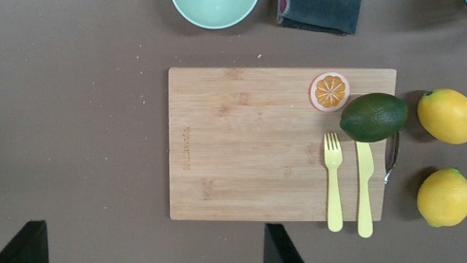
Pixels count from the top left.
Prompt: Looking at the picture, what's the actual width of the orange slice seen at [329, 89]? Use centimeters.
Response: Roughly 5.7 centimeters.

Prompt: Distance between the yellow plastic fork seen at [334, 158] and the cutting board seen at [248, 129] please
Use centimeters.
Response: 13.3 centimeters or so.

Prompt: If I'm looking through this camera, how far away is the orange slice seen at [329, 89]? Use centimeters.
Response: Roughly 52.6 centimeters from the viewpoint.

